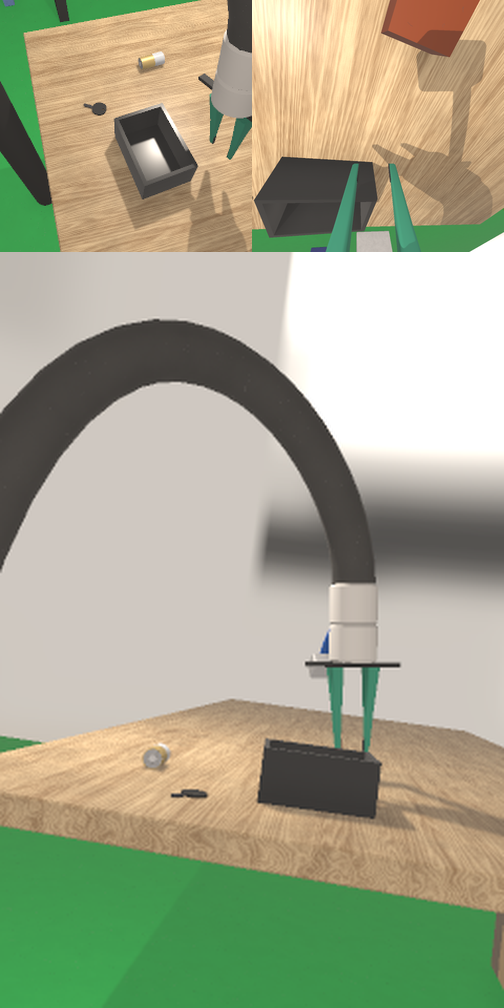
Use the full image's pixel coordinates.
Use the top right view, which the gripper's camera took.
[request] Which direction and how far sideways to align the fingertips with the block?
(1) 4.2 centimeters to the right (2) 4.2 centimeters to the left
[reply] (1)
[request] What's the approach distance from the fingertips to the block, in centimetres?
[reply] 2.7 centimeters
